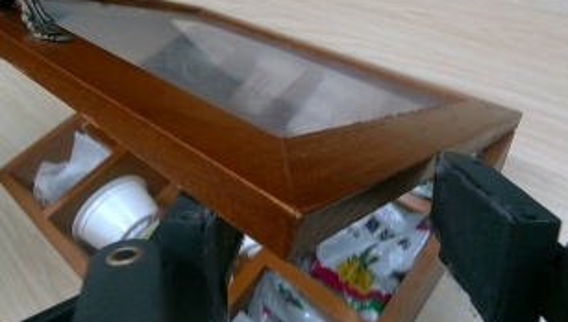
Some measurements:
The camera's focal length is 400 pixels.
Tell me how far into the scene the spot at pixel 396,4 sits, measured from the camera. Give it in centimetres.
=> Close to 38.8 centimetres.
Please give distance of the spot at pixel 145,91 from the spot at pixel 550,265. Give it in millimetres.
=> 86 millimetres
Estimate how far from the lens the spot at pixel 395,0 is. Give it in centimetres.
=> Approximately 39.3 centimetres.
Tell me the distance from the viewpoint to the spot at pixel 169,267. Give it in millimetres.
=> I'd estimate 69 millimetres.
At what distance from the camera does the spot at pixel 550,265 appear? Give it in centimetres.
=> Approximately 6.5 centimetres.
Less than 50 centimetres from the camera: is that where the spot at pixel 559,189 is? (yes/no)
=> yes
